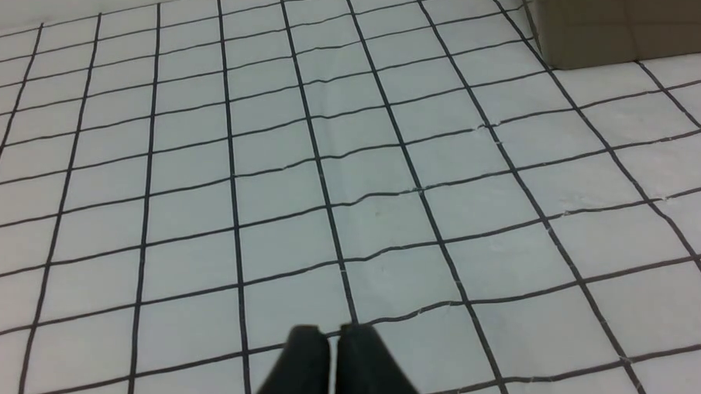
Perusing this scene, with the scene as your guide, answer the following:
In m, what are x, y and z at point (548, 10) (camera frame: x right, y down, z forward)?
(0.105, -0.100, 0.381)

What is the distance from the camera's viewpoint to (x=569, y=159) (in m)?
0.353

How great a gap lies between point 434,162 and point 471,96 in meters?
0.062

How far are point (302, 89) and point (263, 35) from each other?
0.082 m

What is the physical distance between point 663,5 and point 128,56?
0.337 metres

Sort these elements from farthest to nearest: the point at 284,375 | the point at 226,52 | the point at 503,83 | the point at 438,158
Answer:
the point at 226,52
the point at 503,83
the point at 438,158
the point at 284,375

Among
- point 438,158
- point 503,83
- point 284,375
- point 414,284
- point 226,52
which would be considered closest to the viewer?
point 284,375

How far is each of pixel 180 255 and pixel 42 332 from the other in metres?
0.069

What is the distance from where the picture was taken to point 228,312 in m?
0.300

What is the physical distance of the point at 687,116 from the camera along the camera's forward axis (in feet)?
1.210

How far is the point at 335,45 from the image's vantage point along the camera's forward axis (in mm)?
466

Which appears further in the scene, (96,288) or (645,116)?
(645,116)

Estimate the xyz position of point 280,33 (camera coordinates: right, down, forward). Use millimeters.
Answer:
(-49, -114, 488)

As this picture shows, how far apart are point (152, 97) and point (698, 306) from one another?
1.070 ft

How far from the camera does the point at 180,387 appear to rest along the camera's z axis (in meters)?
0.274

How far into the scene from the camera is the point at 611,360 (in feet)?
0.868

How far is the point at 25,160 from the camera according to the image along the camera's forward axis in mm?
405

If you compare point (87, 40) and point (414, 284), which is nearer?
point (414, 284)

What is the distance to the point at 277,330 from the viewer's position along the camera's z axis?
0.290 m

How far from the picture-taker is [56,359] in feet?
0.953

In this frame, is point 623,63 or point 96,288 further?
point 623,63

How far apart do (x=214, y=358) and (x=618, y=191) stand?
0.198 metres

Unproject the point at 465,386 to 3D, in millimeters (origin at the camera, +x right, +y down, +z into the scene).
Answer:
(42, 70, 261)
